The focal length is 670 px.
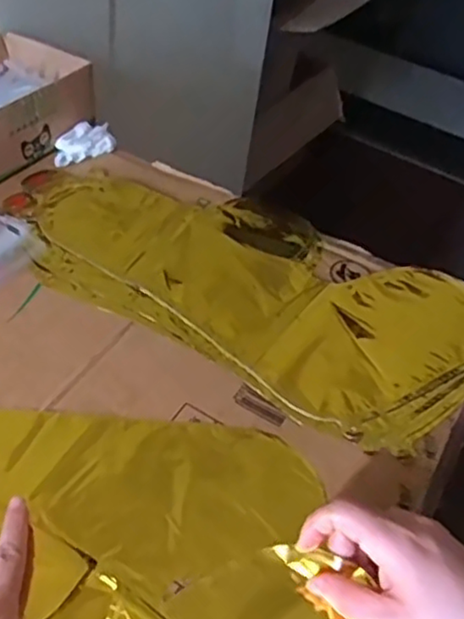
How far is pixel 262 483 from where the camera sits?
43.8cm

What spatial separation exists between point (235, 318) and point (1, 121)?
11.59 inches

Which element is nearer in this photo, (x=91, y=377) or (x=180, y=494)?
(x=180, y=494)

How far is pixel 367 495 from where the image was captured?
1.485 feet

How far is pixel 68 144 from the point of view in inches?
26.92

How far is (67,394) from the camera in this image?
18.58 inches

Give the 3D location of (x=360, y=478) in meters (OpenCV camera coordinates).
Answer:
(0.086, 0.115, 0.461)

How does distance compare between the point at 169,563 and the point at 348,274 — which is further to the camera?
the point at 348,274

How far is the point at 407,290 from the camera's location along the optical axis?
1.932 feet

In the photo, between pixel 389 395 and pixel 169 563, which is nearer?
pixel 169 563

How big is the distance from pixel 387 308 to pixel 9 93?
0.418 meters

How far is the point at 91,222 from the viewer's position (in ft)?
2.000

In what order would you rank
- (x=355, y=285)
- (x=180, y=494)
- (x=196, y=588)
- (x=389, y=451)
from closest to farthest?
(x=196, y=588) → (x=180, y=494) → (x=389, y=451) → (x=355, y=285)

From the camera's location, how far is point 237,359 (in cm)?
51.8

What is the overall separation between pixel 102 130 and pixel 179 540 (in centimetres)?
44.5

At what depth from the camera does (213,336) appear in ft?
1.744

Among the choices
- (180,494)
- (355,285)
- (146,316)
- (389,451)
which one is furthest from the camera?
(355,285)

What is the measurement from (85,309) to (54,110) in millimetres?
249

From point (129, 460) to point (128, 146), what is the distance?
1.110 metres

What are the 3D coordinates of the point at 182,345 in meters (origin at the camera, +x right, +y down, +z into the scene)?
(-0.039, 0.029, 0.518)

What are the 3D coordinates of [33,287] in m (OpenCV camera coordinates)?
(-0.164, -0.018, 0.544)

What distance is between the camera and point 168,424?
460 millimetres

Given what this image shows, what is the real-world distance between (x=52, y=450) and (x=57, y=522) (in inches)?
1.96
